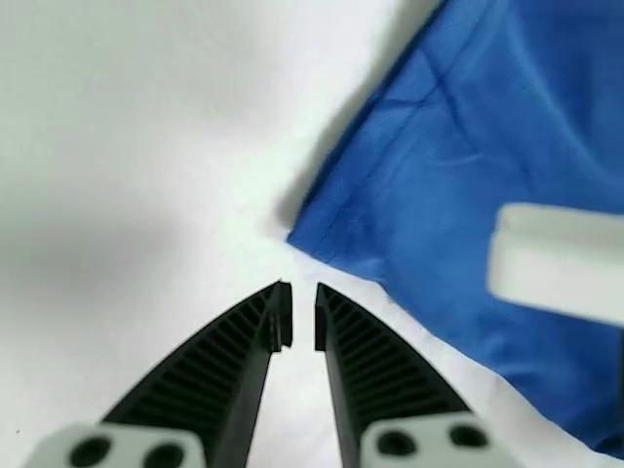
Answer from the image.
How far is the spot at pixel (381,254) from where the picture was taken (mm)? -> 164 millimeters
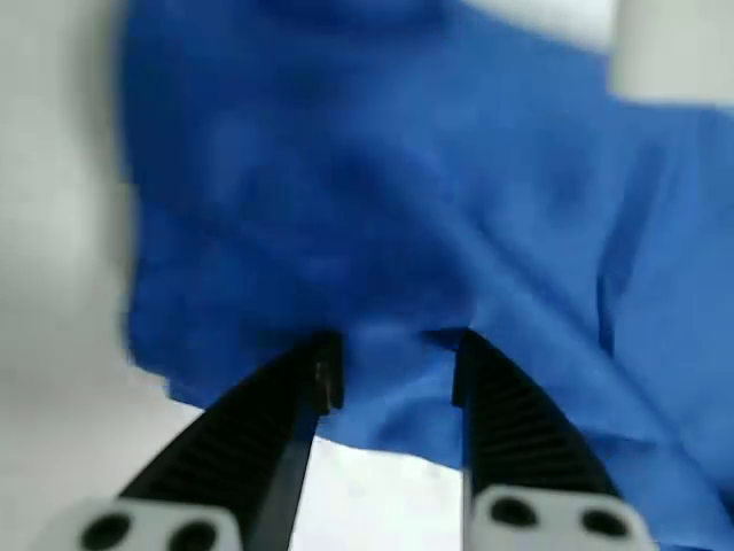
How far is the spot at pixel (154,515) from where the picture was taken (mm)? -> 73 millimeters
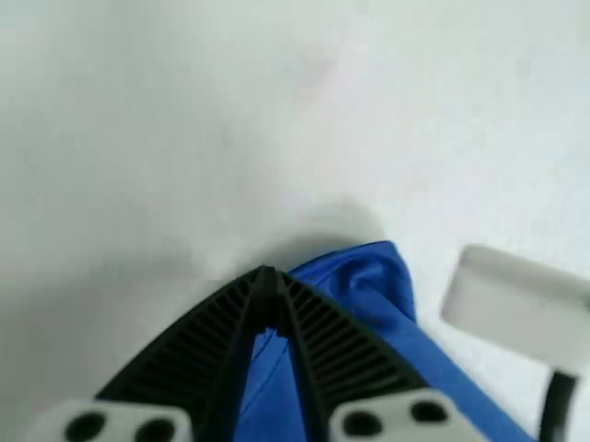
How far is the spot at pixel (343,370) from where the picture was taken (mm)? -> 87 millimeters
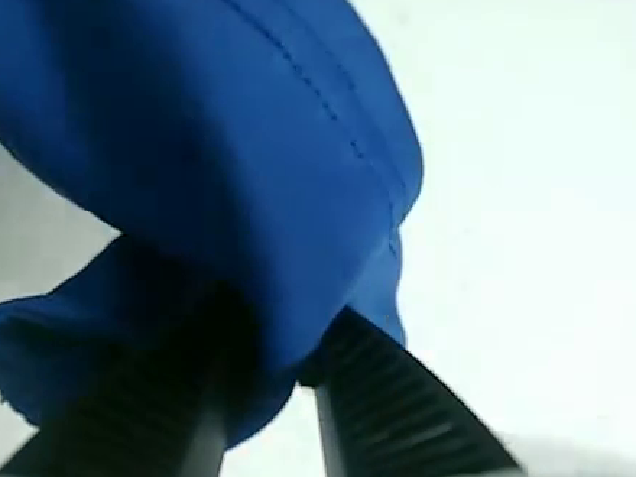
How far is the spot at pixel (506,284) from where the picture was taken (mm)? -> 336 millimeters
